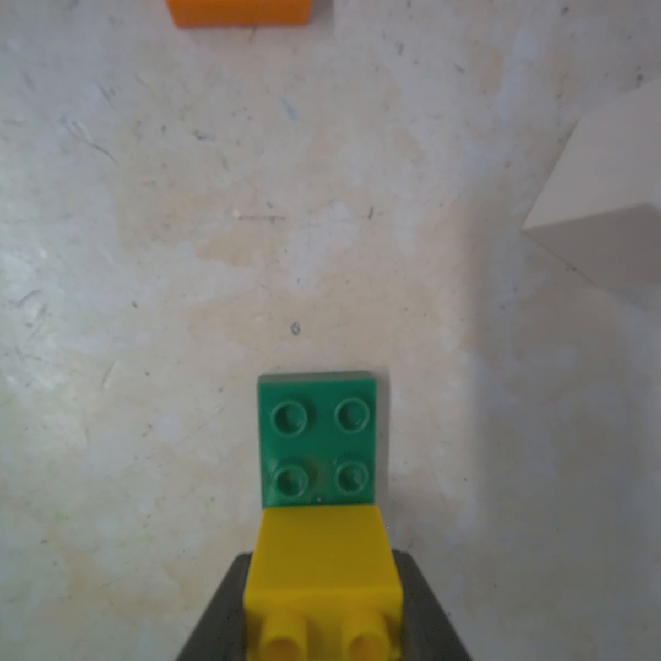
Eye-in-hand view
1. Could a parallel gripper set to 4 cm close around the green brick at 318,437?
Yes
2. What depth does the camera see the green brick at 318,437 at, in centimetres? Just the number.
9.5
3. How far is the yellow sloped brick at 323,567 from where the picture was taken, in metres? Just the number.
0.077
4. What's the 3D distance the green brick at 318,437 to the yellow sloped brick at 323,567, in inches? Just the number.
1.1
